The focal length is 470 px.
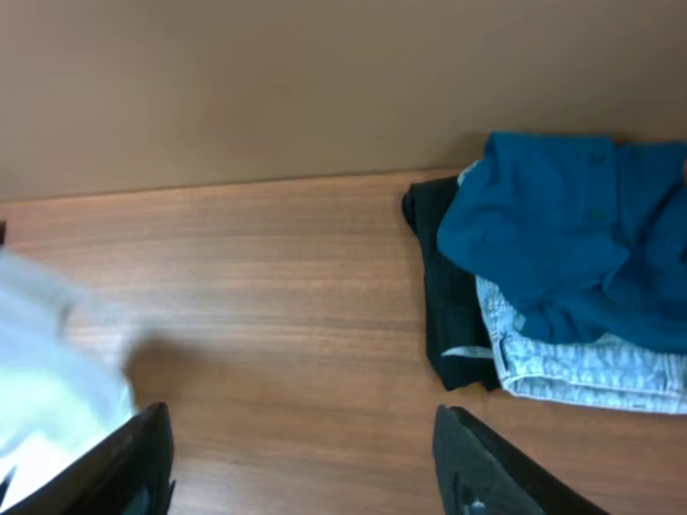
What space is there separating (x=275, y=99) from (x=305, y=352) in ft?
1.002

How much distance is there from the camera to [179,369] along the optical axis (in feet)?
1.941

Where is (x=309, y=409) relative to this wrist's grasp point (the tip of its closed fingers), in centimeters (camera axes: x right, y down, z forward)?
(-3.3, 14.2, 44.3)

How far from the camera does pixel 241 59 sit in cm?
48.0

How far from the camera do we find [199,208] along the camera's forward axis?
2.329 ft

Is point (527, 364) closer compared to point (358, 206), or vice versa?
point (527, 364)

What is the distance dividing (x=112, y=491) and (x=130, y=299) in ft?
2.149

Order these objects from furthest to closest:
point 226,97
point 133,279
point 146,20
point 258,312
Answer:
1. point 133,279
2. point 258,312
3. point 226,97
4. point 146,20

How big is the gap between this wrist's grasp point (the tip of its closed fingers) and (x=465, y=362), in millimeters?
440

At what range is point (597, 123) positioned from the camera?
0.551m

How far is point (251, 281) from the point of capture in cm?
63.3

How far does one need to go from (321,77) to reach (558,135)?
0.295 meters

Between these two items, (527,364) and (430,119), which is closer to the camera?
(527,364)

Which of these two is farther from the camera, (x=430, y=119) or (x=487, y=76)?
(x=430, y=119)

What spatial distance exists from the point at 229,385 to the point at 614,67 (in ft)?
1.789

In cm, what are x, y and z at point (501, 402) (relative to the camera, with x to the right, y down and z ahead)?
(16.7, 15.4, 50.3)

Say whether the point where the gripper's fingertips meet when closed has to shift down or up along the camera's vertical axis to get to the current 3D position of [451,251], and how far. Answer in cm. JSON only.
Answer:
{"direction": "up", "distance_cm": 4.2}

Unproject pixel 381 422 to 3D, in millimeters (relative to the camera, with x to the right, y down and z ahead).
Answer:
(41, 183, 516)

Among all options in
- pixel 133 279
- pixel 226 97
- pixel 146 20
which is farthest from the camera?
pixel 133 279

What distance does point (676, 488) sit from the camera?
0.442m

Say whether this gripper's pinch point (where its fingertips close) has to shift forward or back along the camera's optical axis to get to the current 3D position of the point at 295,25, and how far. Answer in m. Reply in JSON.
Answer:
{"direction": "forward", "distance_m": 0.344}

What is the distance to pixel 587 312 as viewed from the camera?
424mm

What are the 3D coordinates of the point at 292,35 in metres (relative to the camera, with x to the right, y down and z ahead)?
(-0.050, -0.218, 0.449)

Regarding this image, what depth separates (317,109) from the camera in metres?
0.550

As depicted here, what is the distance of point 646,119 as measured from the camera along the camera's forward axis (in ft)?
1.770

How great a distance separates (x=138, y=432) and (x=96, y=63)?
0.542 meters

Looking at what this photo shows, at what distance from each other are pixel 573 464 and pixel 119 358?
556 mm
